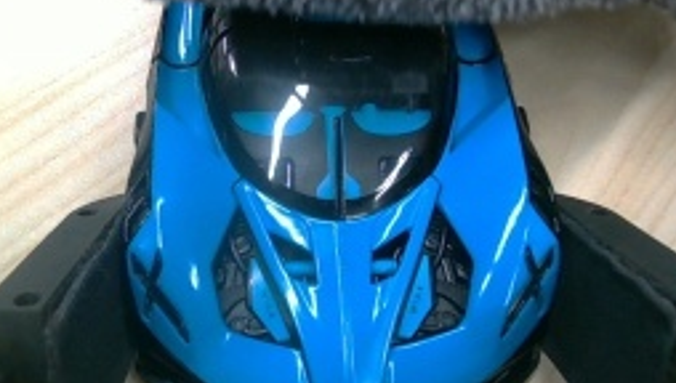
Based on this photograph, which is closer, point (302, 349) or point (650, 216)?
point (302, 349)

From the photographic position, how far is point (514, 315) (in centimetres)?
7.8

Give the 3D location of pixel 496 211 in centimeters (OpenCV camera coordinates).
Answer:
(2.2, 0.3, 8.2)

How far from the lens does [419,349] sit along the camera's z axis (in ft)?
0.247

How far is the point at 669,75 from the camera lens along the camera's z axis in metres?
0.143

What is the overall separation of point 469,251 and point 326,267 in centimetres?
2.0

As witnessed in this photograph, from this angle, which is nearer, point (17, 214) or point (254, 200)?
point (254, 200)

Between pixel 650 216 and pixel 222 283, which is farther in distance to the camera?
pixel 650 216

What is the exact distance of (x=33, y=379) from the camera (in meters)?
0.059

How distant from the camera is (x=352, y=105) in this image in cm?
8.6

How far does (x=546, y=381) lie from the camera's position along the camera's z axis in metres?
0.103

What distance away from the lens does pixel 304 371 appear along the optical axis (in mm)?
73

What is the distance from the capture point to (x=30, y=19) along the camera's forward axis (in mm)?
135

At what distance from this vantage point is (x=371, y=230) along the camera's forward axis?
0.079 m

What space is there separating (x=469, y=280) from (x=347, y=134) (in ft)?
0.086

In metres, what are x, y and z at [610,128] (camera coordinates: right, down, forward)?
(0.059, -0.014, 0.133)

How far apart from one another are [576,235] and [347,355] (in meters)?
0.035

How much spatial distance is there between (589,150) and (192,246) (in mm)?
92

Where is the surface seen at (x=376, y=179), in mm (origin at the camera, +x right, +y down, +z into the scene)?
(5, -2, 82)

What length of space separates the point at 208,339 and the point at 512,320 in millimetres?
40
